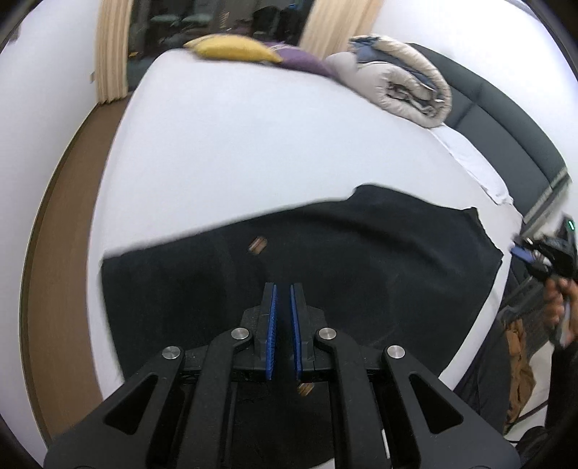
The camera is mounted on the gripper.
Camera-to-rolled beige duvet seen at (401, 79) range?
758 millimetres
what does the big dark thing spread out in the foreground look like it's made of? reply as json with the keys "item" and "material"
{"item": "dark blanket", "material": "fabric"}
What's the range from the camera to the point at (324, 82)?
827 millimetres
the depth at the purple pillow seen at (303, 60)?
845 millimetres
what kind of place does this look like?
a room indoors, probably a bedroom
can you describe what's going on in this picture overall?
a large dark cloth is partly spread over a white surface, with a yellow pillow, a purple pillow and a rolled-up beige bundle at the far end. two dark gripper fingers reach in from the bottom edge, and someone's hand holding a device shows at the right. there are also plants and grey cushions off to the right side.
